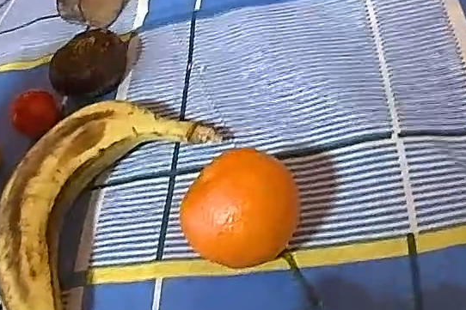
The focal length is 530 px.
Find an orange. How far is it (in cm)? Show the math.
Pixel: (240, 206)
Opposite edges: (207, 259), (279, 161)
Size in pixels = √((279 - 207)² + (259 - 161)²) = 122 px
Actual size ≈ 4.1 cm
Distance = focal length × actual size / size in pixels = 530 × 4.1 / 122 = 17.8 cm
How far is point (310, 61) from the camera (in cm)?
23.8
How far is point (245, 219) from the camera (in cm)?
16.7
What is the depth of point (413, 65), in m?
0.219
